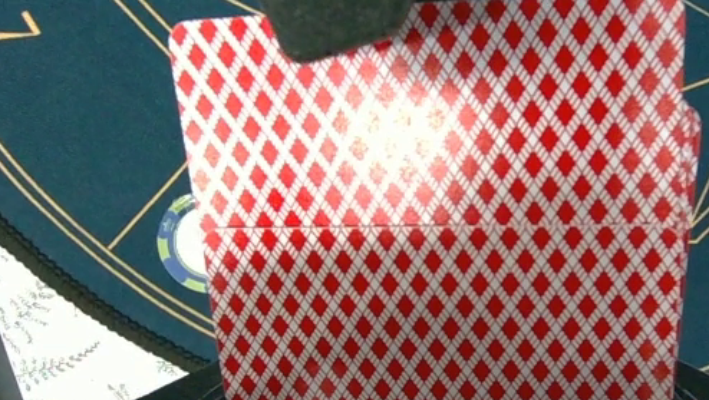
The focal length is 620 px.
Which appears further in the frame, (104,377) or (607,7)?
(104,377)

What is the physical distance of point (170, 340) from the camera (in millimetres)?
272

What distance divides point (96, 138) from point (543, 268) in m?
0.234

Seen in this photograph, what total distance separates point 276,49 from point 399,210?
0.025 meters

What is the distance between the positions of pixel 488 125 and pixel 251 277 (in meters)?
0.038

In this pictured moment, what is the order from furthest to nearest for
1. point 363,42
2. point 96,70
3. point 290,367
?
point 96,70
point 290,367
point 363,42

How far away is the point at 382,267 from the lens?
3.23 inches

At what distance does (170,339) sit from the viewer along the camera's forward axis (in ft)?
0.893

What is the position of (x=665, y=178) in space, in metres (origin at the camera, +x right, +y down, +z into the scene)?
(0.038, -0.003, 0.072)

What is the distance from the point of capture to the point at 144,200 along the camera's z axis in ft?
0.889

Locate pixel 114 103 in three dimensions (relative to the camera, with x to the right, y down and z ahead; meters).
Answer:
(-0.095, -0.038, 0.270)

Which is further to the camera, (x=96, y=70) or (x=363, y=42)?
(x=96, y=70)

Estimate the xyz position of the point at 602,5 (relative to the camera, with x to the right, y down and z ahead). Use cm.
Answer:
(2.9, -2.3, 7.1)

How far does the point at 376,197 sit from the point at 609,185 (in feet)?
0.097

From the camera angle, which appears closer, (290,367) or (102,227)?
(290,367)

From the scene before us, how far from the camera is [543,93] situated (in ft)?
0.243

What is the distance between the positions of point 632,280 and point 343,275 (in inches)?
1.48

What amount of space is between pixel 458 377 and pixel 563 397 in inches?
0.57

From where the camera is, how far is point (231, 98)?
83 mm

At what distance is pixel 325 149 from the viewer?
3.21 inches

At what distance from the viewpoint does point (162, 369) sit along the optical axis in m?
0.278

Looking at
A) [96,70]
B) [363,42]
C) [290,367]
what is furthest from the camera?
[96,70]

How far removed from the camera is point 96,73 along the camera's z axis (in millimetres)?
270
